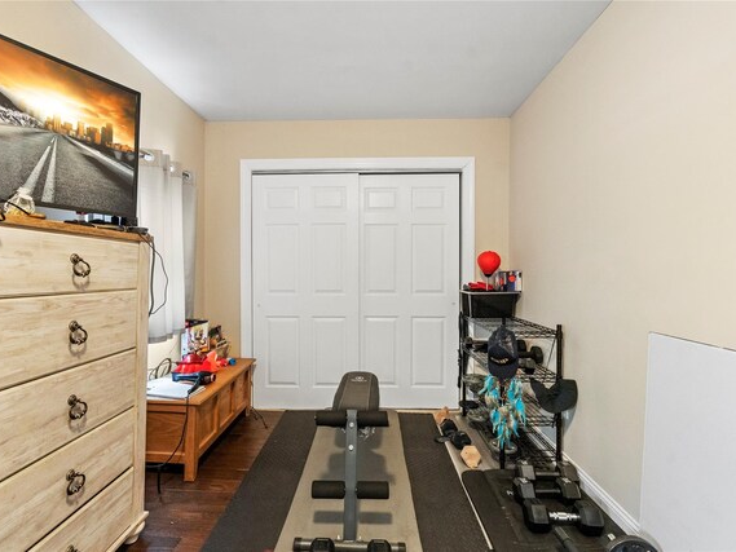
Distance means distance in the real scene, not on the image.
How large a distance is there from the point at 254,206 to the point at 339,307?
47.6 inches

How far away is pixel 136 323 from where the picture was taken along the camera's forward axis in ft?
5.01

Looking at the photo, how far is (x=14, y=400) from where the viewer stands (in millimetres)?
1013

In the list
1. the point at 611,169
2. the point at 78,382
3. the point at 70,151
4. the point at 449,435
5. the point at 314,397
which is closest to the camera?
the point at 78,382

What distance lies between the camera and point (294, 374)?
331cm

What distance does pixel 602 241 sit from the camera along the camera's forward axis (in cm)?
191

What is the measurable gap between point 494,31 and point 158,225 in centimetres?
231

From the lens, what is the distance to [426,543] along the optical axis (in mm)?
1659

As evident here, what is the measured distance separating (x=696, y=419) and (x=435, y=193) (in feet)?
7.90

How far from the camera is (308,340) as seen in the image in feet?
10.9

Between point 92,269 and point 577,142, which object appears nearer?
point 92,269

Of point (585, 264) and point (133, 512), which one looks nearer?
point (133, 512)

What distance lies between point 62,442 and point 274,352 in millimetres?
2136

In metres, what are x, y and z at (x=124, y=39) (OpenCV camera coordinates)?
(-1.41, -1.37, 2.06)

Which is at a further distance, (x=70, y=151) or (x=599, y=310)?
(x=599, y=310)

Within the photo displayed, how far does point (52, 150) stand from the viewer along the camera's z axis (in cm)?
141

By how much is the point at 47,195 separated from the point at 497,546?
94.1 inches

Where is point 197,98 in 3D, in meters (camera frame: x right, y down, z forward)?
(-1.33, -1.38, 2.79)

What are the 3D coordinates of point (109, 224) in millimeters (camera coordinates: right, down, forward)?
(-1120, -223, 1531)

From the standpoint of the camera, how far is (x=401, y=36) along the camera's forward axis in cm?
206

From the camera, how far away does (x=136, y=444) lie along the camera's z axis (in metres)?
1.54

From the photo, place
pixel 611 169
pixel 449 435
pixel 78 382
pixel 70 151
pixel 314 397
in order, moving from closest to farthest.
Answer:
pixel 78 382, pixel 70 151, pixel 611 169, pixel 449 435, pixel 314 397

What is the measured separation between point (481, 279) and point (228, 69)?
8.34 feet
